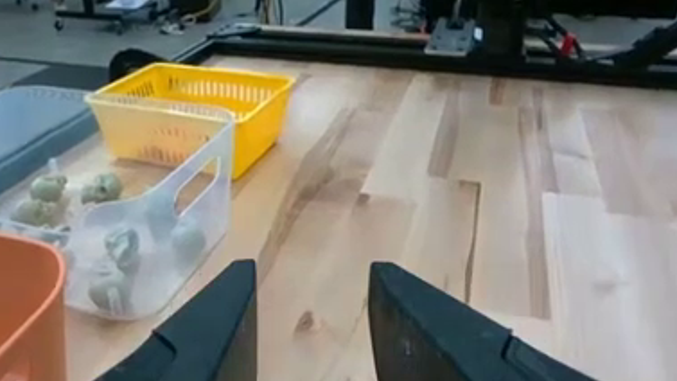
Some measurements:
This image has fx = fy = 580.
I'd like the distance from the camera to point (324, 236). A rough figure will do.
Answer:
400 millimeters
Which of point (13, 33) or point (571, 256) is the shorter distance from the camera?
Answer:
point (571, 256)
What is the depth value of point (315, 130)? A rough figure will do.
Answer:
561 millimeters
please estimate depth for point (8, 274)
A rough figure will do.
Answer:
238 millimeters
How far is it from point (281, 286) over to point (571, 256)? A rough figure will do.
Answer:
187 millimeters
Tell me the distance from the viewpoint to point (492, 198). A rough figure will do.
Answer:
453 millimeters
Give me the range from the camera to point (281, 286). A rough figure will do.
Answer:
350 millimeters
